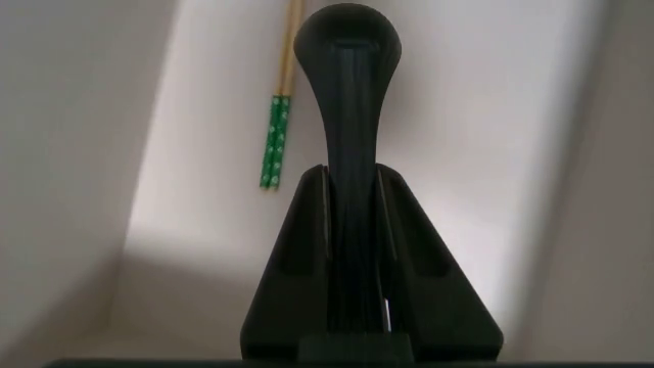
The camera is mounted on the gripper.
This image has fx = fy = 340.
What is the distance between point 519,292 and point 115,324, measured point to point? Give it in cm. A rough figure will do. 31 centimeters
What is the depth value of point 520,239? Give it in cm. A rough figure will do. 24 centimeters
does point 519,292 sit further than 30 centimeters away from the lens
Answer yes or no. no
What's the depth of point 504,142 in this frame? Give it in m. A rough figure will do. 0.23 meters
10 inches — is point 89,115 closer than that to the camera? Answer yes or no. yes
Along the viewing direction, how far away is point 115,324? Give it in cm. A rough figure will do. 26 centimeters
